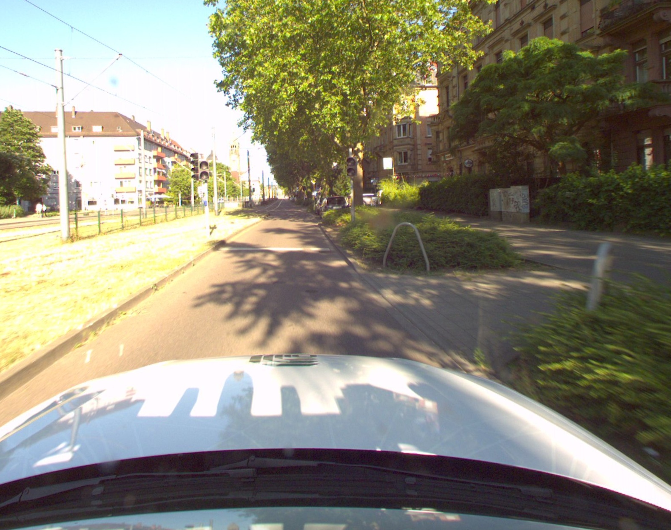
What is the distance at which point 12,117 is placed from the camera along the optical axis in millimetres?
54487

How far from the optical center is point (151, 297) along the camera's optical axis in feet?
20.1

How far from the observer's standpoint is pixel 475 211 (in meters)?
21.4

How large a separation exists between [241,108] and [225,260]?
37.9 ft

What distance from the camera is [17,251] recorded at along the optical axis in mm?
11508

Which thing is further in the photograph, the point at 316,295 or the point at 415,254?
the point at 415,254

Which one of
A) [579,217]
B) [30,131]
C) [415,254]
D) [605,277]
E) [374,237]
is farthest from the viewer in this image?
[30,131]

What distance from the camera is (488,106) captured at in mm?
16085

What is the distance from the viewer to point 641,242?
11.1 meters

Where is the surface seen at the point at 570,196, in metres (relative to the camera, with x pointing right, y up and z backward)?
(7.61, 2.34, -14.66)

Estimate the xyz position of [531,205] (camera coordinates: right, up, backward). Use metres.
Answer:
(7.62, 2.45, -17.52)

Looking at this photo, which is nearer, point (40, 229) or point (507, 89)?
point (507, 89)

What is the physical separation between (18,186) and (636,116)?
58.8m

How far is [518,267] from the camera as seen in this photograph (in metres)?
8.83

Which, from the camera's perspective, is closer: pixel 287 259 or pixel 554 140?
pixel 287 259

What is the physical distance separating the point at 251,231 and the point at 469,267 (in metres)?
10.1

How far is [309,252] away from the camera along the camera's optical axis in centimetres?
1127

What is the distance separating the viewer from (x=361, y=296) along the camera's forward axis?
21.7 feet

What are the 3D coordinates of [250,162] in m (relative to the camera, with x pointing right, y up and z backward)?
(-11.50, 13.33, -52.58)

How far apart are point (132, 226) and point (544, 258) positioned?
63.0 ft

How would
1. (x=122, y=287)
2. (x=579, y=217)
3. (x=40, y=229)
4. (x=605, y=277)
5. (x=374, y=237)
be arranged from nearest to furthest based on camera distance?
(x=605, y=277) < (x=122, y=287) < (x=374, y=237) < (x=579, y=217) < (x=40, y=229)

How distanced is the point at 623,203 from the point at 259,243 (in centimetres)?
1046

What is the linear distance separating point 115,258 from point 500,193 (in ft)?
52.3
